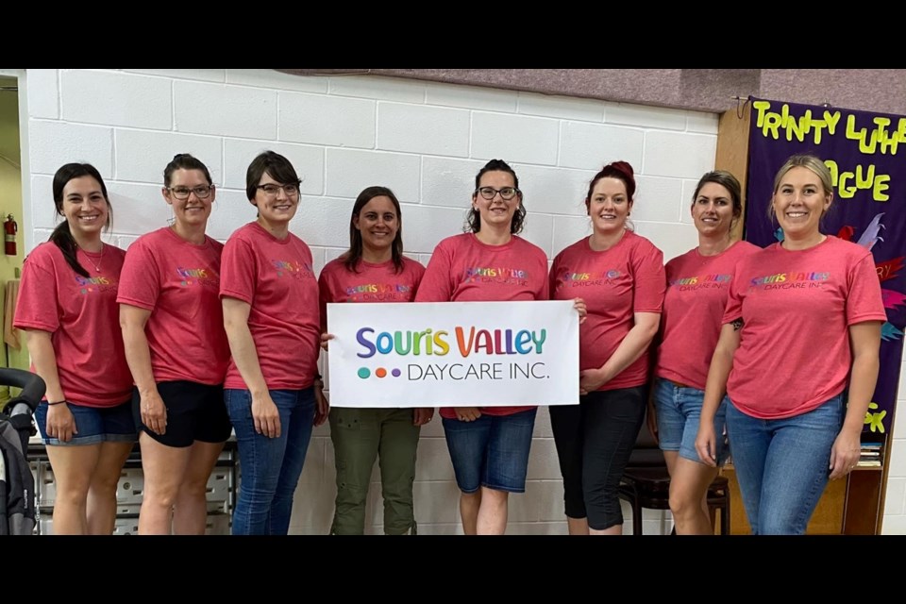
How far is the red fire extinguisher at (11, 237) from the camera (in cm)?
447.3
